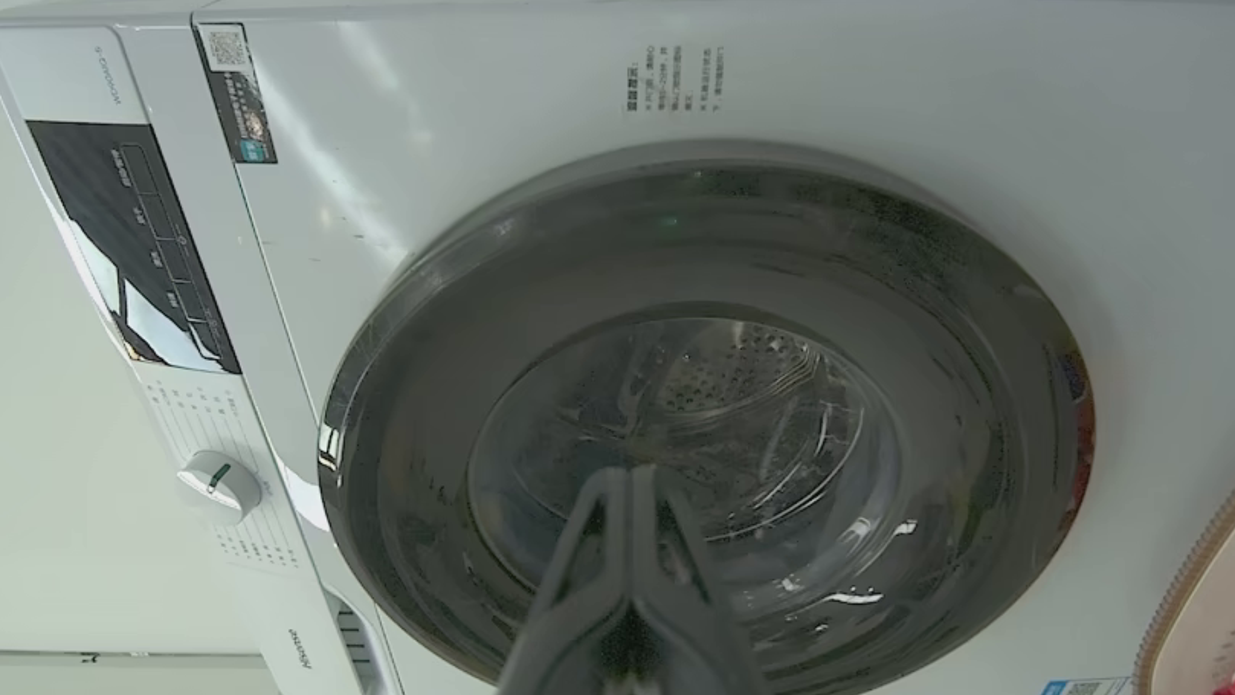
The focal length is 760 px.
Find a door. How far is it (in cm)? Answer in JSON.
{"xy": [719, 428], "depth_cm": 53.7}
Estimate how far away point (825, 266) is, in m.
0.374
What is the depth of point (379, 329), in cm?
39.2
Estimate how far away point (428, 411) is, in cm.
44.6
